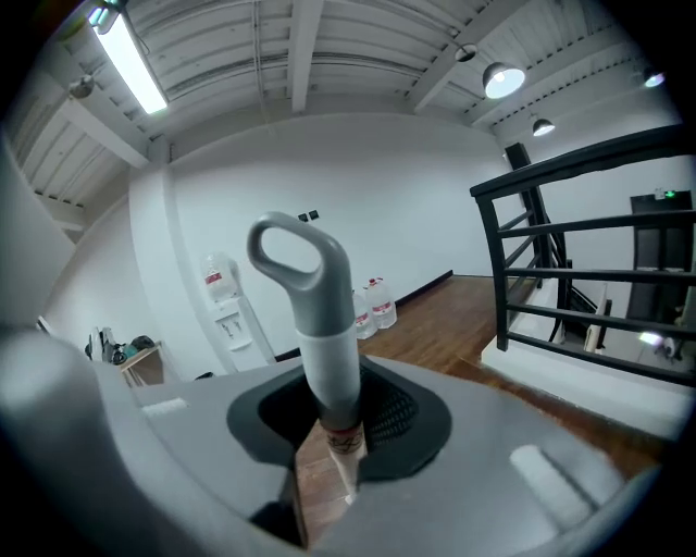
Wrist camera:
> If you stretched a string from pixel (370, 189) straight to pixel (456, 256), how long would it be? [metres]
~1.71 m.
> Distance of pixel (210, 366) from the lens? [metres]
~1.25 m.
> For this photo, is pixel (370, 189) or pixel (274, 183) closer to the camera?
Pixel (274, 183).
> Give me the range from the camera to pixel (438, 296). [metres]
~1.88 m.
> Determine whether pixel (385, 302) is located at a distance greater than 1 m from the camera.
Yep.
